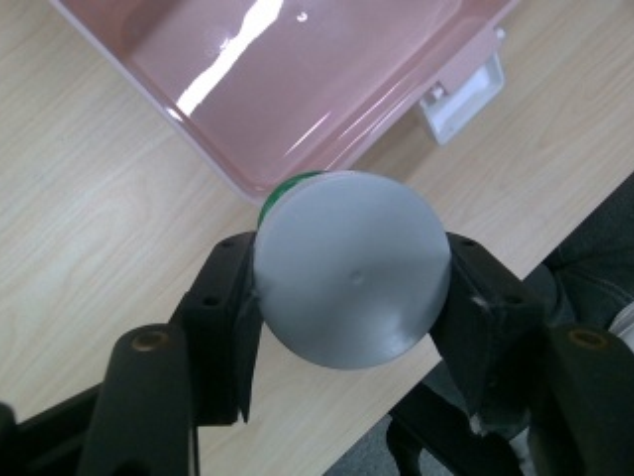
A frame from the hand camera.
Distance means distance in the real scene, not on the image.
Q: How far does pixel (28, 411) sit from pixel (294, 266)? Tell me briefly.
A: About 308 mm, straight-line.
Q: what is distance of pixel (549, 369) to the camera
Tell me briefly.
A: 68 mm or so.
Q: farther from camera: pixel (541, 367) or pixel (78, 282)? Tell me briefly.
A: Farther: pixel (78, 282)
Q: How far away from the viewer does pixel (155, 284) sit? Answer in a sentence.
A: That's 295 mm.
